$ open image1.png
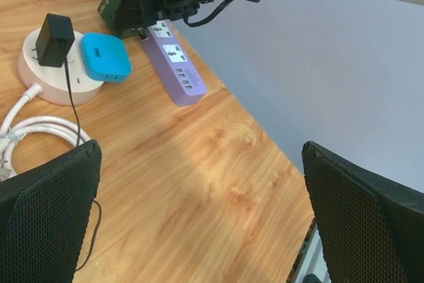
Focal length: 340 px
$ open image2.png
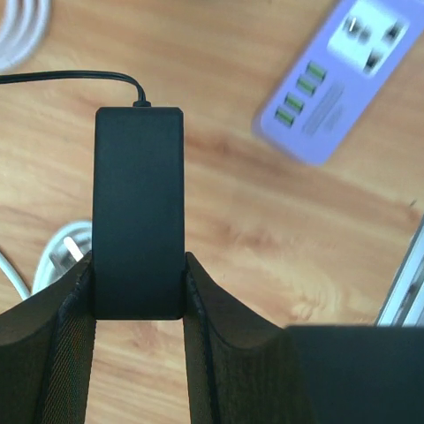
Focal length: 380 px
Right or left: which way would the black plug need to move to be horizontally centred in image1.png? right
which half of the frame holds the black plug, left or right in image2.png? left
